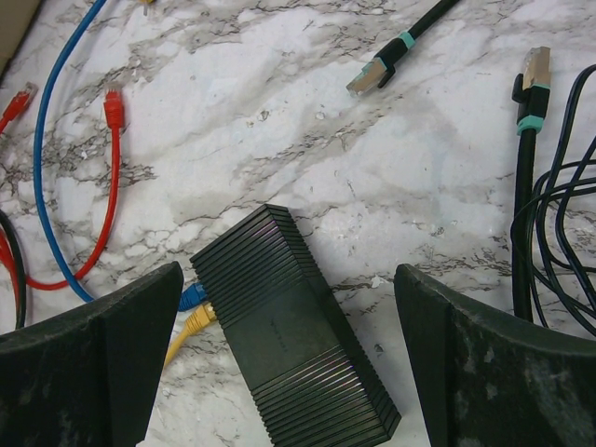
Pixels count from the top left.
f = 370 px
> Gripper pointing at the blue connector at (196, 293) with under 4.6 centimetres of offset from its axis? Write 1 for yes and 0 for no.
0
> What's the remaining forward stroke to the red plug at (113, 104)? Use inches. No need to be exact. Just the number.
7
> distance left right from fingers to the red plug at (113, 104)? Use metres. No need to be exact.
left: 0.15
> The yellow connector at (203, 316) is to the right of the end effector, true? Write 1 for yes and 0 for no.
0
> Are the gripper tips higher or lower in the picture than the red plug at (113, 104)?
lower
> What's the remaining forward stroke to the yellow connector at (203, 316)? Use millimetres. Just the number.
28
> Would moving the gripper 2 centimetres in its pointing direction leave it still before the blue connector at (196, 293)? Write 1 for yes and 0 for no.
1
